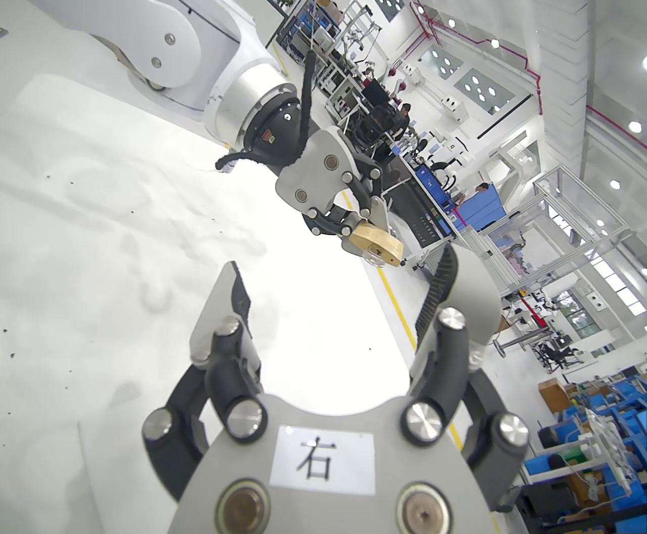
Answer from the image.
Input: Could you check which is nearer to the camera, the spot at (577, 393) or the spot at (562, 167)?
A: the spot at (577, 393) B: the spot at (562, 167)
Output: B
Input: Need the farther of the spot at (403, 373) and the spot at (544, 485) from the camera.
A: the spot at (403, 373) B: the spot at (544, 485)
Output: B
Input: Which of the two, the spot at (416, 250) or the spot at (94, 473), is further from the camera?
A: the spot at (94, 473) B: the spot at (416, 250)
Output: B
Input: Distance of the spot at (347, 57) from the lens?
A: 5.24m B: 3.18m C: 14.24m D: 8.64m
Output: A
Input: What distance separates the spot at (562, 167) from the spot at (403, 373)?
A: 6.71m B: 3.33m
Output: B
